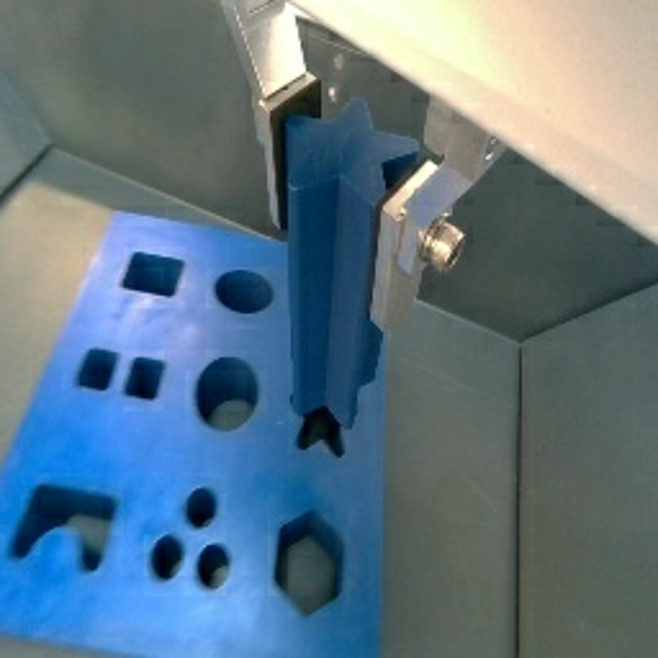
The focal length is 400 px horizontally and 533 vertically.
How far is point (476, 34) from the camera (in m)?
0.073
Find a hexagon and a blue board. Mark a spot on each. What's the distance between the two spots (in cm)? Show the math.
Hexagon: pixel (309, 553), depth ~ 27.5 cm
Blue board: pixel (142, 517), depth ~ 23.2 cm
Offset in the image plane ~ 10.2 cm
Depth offset = 27.5 - 23.2 = 4.3 cm
Total distance = sqrt(offset in the image plane**2 + depth offset**2) = sqrt(10.2**2 + 4.3**2) = 11.1 cm
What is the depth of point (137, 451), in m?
0.249
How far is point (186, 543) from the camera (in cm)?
22.8
